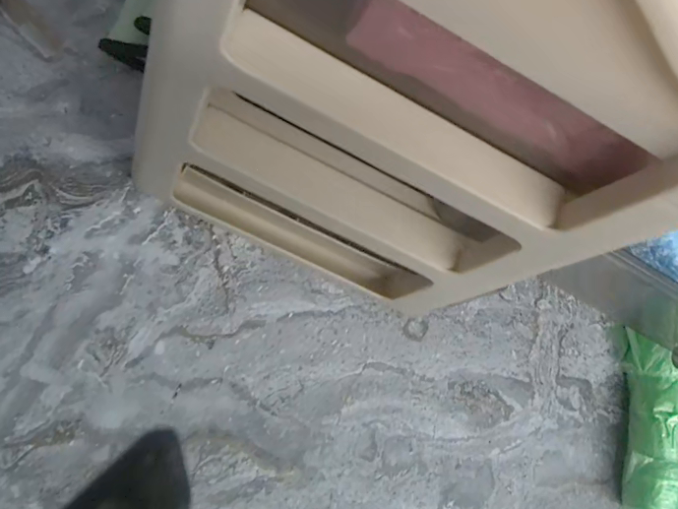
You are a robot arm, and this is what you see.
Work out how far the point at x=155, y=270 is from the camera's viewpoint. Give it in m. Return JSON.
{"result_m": 0.336}
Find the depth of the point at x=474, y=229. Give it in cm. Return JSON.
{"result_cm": 26.0}
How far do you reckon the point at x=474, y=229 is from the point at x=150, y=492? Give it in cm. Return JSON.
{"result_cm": 18.1}
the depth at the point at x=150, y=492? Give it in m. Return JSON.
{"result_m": 0.101}
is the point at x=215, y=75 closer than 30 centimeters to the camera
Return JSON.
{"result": true}
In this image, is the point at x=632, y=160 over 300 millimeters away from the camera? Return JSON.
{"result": false}
